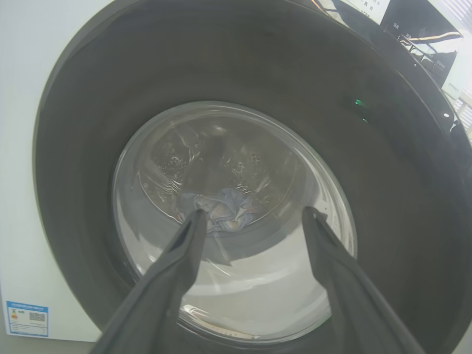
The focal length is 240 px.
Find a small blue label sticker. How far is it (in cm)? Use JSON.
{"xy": [28, 316], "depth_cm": 41.6}
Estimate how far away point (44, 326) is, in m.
0.44
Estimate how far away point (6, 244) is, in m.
0.33
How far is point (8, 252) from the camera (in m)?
0.34
